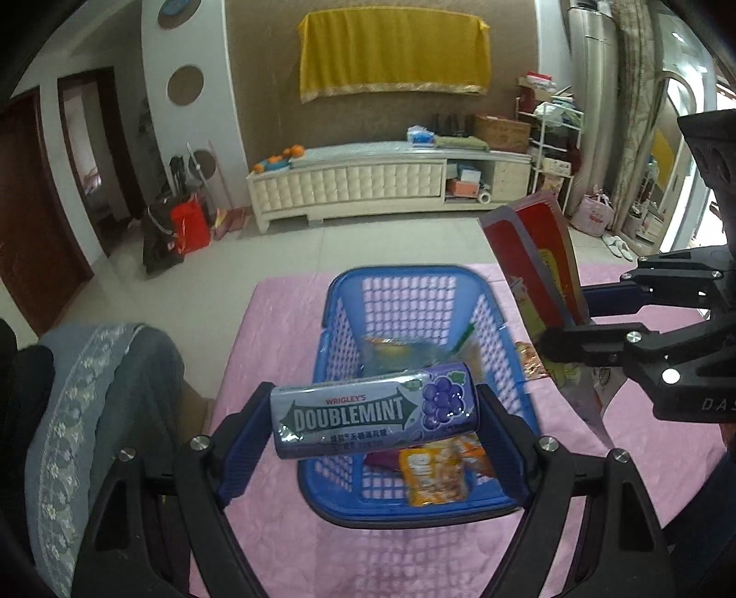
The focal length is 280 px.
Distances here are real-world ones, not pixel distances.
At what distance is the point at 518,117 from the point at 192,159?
6.603ft

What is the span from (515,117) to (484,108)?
22.0cm

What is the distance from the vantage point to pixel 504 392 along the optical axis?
20.6cm

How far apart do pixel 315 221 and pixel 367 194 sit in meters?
0.317

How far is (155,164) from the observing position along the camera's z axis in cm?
163.5

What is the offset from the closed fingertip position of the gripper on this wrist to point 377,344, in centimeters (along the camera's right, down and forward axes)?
(0.8, 0.5, 18.6)

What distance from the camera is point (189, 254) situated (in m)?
1.369

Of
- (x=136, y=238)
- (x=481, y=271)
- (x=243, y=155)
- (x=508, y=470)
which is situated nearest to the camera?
(x=508, y=470)

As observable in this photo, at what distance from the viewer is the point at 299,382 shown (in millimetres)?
329

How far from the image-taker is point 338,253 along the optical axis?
122.6cm

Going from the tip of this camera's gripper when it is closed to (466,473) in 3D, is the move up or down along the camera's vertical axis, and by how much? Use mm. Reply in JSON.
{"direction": "down", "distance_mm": 108}

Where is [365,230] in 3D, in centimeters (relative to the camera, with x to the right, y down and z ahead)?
(-2.5, -37.6, 133.8)

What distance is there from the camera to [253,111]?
1.265 meters

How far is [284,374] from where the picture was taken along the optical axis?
0.339m

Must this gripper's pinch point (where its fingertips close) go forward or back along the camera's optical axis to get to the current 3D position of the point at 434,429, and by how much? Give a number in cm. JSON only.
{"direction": "back", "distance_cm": 3.5}

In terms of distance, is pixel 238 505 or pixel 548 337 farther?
pixel 238 505

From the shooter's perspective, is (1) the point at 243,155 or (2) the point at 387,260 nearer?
(2) the point at 387,260

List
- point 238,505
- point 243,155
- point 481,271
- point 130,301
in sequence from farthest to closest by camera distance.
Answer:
point 243,155 → point 130,301 → point 481,271 → point 238,505

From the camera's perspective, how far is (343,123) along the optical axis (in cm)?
137.2

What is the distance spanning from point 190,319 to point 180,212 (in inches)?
25.44

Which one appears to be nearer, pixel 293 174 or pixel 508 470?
pixel 508 470

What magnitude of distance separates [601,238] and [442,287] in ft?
5.704

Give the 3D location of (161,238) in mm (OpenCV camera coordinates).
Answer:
(-1124, -380, 1196)

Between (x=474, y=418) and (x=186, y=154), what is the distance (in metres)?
1.990

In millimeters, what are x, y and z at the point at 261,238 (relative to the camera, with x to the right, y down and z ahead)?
(-569, -363, 1374)

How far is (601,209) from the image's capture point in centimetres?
118.1

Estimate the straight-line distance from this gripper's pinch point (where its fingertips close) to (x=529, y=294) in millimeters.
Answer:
94
